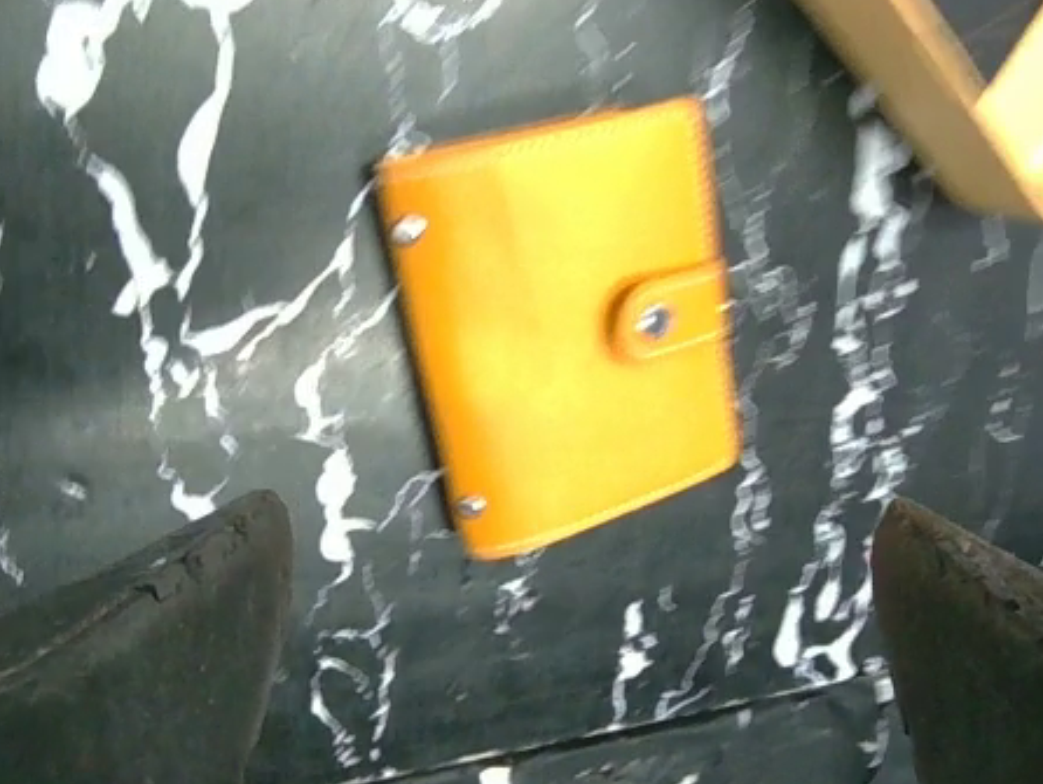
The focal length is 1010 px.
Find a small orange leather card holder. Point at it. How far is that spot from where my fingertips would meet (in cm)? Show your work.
Where the fingertips would meet: at (578, 509), depth ≈ 14.9 cm
Small orange leather card holder: at (560, 272), depth ≈ 24.7 cm
Forward = object depth − fingertip depth = 24.7 − 14.9 = 9.8 cm
Right of the fingertips ≈ -0.6 cm
Down from the fingertips ≈ -4.6 cm
Distance = √(forward² + right² + down²) = √(9.8² + (-0.6)² + (-4.6)²) = 10.8 cm
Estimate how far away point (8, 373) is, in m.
0.21
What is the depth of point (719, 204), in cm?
28.7
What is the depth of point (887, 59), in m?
0.27
